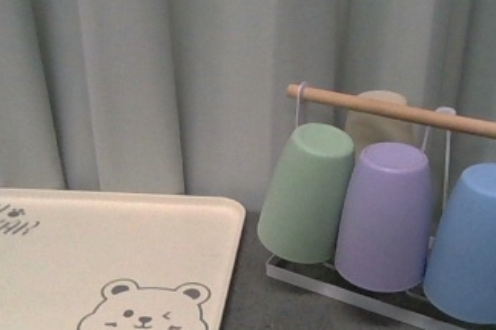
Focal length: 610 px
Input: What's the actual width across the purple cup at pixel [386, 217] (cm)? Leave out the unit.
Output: 7.0
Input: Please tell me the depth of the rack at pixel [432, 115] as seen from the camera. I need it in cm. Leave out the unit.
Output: 52.2
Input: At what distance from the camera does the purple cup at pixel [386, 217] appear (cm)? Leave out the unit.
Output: 47.3
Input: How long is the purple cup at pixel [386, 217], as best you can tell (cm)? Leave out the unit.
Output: 12.0
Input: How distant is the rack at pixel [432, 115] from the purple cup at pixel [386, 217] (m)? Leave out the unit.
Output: 0.112
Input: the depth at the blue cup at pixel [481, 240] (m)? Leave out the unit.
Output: 0.437
